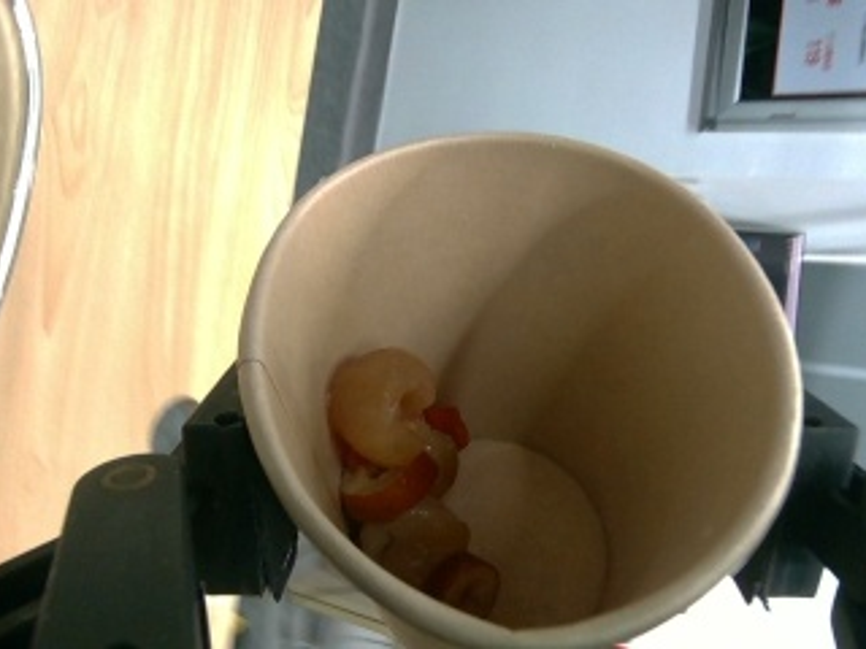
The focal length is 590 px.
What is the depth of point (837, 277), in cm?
182.1
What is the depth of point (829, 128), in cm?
122.6
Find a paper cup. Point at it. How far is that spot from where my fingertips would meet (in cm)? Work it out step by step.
Where the fingertips would meet: pixel (483, 369), depth ≈ 11.2 cm
Paper cup: pixel (512, 255), depth ≈ 11.8 cm
Ahead = object depth − fingertip depth = 11.8 − 11.2 = 0.6 cm
Right of the fingertips ≈ 0.6 cm
Down from the fingertips ≈ -2.2 cm
Distance = √(ahead² + right² + down²) = √(0.6² + 0.6² + (-2.2)²) = 2.4 cm
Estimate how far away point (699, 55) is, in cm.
133.9
